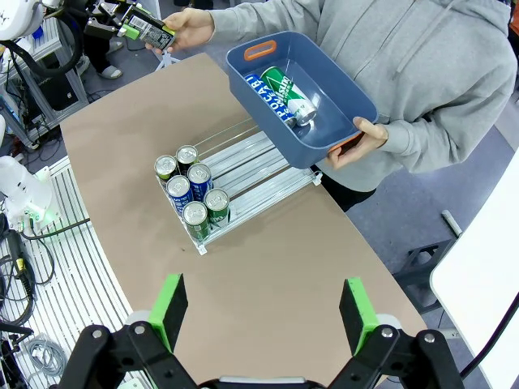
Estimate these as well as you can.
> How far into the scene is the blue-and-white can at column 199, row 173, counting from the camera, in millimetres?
626 millimetres
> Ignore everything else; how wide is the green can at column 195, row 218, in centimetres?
4.7 centimetres
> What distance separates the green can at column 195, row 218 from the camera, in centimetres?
58.6 centimetres
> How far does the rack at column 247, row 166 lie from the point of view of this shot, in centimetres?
79.9 centimetres
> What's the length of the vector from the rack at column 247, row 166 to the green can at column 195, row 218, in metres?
0.268 metres
